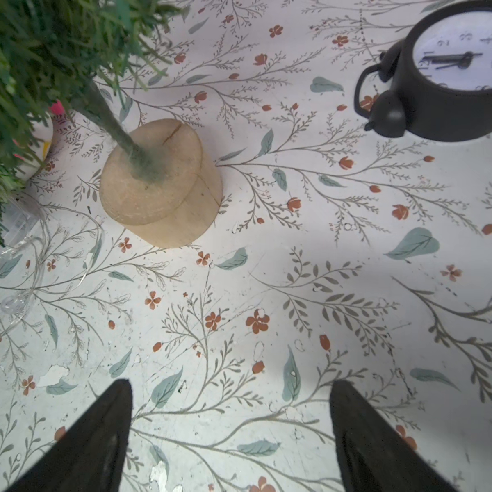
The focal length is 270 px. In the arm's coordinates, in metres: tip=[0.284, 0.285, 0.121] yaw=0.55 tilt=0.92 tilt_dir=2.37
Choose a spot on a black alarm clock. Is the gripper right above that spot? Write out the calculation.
Black alarm clock: at (468, 62)
Where the gripper would land: (281, 385)
Offset right in the image: about 0.152 m
Offset up in the image: about 0.196 m
Image right, in the arm's axes = (cos(yaw), sin(yaw)) = (cos(0.55), sin(0.55)) = (0.853, 0.523)
Image up, in the arm's axes = (-sin(yaw), cos(yaw)) = (-0.523, 0.853)
Move = offset right * image right + offset up * image up = 0.152 * (0.853, 0.523) + 0.196 * (-0.523, 0.853) = (0.027, 0.247) m
New position = tip + move = (0.284, 0.285) + (0.027, 0.247) = (0.311, 0.532) m
Distance to move = sqrt(0.027^2 + 0.247^2) = 0.248 m
Lined up (within 0.02 m)? 0.248 >= 0.02, so no
